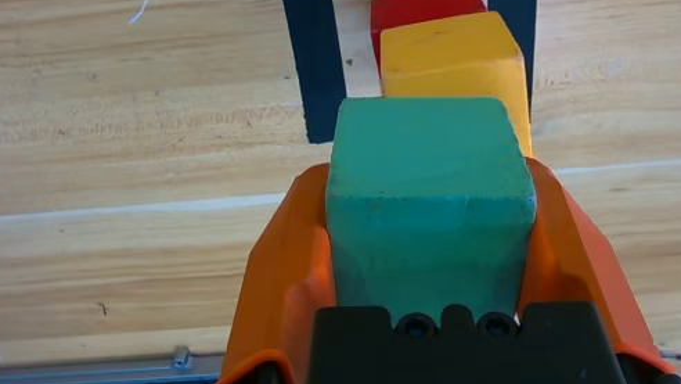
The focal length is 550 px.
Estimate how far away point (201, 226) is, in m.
0.28
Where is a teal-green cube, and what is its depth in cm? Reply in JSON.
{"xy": [429, 190], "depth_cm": 10.8}
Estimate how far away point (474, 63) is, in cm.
15.0
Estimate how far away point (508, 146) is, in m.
0.12
